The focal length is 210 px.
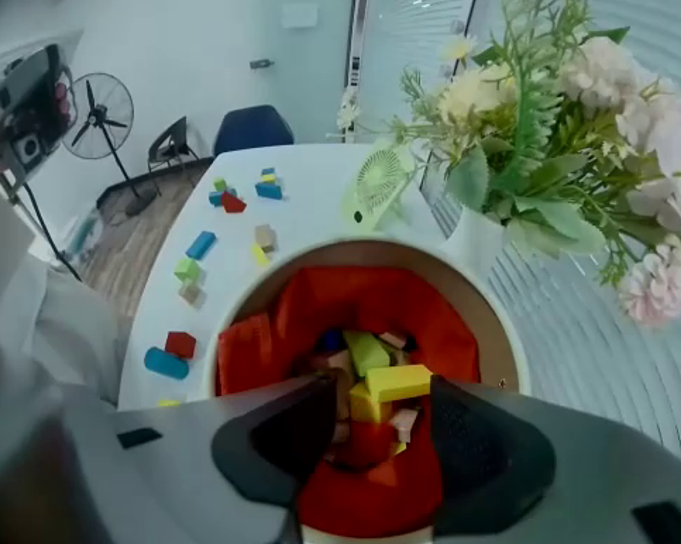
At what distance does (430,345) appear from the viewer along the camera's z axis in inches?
7.20

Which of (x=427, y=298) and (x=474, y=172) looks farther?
(x=427, y=298)

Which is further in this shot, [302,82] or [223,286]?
[302,82]

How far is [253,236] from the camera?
41.5 centimetres

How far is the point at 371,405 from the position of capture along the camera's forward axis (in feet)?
0.533

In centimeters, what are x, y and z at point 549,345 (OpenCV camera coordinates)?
(29.9, 11.2, 21.1)

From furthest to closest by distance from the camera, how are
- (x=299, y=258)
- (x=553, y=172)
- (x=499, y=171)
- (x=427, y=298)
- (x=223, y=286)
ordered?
1. (x=223, y=286)
2. (x=427, y=298)
3. (x=299, y=258)
4. (x=499, y=171)
5. (x=553, y=172)

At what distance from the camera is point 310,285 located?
0.162 m

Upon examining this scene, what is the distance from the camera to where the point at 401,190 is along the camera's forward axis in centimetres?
32.7

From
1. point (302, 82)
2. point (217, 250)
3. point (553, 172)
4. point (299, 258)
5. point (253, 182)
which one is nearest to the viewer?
point (553, 172)

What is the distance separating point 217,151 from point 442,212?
1.228 metres

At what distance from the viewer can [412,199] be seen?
47.1cm

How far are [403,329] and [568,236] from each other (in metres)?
0.173

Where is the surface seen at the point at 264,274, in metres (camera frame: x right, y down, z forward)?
(-0.050, 0.001, 0.140)

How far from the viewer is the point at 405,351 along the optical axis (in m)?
0.217

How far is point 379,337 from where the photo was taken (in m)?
0.222

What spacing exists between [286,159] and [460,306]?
2.057ft

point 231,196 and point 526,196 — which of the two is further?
point 231,196

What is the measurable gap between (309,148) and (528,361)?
0.780 m

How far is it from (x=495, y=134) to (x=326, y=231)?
34.7cm

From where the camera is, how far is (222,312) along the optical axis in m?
0.323

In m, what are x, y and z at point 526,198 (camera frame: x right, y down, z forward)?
(0.102, -0.043, 0.088)

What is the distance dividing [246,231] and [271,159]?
1.010ft
